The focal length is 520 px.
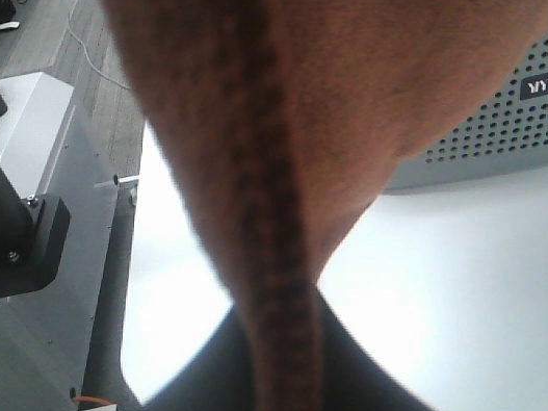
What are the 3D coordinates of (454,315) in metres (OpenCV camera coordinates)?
(0.122, 0.074, 0.359)

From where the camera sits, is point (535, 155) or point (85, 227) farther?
point (85, 227)

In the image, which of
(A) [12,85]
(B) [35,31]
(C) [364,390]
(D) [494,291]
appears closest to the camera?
(C) [364,390]

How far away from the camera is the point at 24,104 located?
1057mm

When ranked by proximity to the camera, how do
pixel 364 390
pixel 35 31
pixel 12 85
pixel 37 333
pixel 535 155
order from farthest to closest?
pixel 35 31, pixel 12 85, pixel 37 333, pixel 535 155, pixel 364 390

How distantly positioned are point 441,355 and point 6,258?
1.097ft

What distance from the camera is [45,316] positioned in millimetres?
897

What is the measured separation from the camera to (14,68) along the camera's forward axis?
2247 mm

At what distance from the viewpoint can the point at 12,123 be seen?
3.320 ft

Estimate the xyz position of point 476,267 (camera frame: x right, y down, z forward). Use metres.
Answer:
(0.146, 0.045, 0.381)

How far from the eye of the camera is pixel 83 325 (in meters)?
1.04

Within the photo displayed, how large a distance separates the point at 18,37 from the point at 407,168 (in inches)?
98.63

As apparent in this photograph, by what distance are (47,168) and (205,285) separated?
751 mm

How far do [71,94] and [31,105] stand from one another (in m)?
0.17

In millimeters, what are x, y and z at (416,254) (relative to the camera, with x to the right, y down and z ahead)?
(109, 37, 402)

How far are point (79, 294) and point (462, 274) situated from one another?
87.9cm

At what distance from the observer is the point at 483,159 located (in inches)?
17.83

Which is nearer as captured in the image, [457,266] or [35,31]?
[457,266]

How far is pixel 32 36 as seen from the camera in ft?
7.94

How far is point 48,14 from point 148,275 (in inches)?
101.25

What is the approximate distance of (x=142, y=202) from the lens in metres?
0.50

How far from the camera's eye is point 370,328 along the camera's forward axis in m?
0.37
